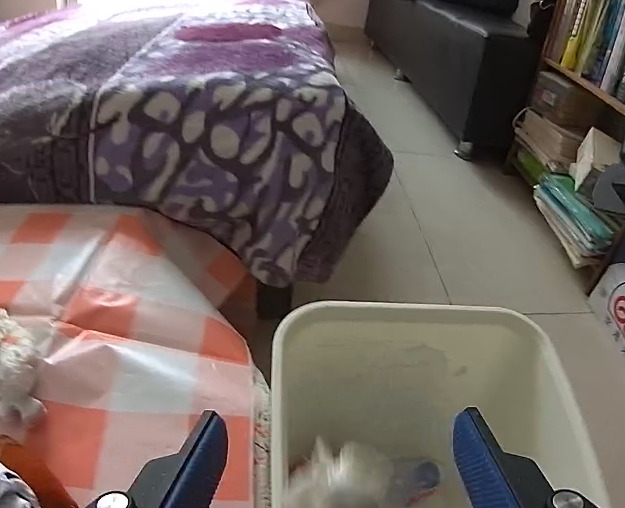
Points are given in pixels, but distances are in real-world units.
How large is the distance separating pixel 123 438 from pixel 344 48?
7.319 feet

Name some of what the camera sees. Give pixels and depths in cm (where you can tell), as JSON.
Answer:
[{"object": "blurred crumpled wrapper", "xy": [336, 491]}, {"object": "cream trash bin", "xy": [551, 379], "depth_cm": 29.0}, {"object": "tissue wad", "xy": [13, 356], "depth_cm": 21.8}, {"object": "checked table", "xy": [127, 297], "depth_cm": 32.4}]

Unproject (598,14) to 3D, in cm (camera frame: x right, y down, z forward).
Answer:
(62.5, -57.6, 69.9)

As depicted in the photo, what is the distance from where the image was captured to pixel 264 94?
43.8cm

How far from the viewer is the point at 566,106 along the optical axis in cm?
84.3

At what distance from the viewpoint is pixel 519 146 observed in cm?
104.4

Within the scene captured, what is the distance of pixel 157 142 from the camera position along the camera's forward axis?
1.400 feet

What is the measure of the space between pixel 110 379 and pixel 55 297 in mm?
98

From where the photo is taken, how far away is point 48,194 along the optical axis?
0.429 m

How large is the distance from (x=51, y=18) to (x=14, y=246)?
129.4 centimetres

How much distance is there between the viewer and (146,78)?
45.4 centimetres

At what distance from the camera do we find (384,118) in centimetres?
132.6

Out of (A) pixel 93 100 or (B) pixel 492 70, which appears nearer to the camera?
(A) pixel 93 100

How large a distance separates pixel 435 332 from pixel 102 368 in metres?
0.258

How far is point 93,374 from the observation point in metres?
0.257

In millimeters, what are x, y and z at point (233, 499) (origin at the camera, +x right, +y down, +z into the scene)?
(-46, 133, 205)

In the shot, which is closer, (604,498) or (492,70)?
(604,498)

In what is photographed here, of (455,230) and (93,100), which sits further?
(455,230)
